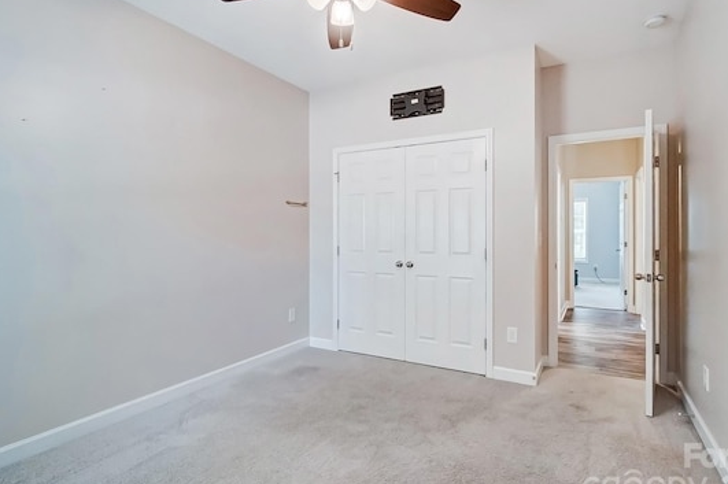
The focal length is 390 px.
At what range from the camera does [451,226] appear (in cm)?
334

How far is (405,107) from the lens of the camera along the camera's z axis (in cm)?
351

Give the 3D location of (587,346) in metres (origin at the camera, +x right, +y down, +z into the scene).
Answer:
(2.38, 1.10, 4.01)

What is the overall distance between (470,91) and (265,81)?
1.85m

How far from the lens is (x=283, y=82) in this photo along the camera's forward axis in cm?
378

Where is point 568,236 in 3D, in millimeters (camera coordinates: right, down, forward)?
(3252, -90, 5968)

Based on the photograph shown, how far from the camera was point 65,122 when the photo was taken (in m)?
2.31

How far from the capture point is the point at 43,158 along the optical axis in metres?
2.24

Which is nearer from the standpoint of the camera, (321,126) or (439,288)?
(439,288)

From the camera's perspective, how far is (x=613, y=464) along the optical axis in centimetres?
193

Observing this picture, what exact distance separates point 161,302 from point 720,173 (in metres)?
3.42

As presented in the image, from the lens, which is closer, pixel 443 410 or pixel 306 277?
pixel 443 410

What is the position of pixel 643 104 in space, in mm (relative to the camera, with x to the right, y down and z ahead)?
(2270, -1111, 2984)

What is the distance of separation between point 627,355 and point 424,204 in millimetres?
2484

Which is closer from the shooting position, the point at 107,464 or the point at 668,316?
the point at 107,464

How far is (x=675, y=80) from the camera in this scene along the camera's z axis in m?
2.84

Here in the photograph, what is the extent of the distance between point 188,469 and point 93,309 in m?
1.13

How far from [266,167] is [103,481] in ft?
8.13

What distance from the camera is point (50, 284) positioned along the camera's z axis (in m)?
2.27

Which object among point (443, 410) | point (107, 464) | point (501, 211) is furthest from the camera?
point (501, 211)

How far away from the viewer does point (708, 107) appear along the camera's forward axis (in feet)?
6.68

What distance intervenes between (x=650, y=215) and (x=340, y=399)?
7.94ft

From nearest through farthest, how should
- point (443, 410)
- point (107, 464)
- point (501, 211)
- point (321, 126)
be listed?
point (107, 464)
point (443, 410)
point (501, 211)
point (321, 126)
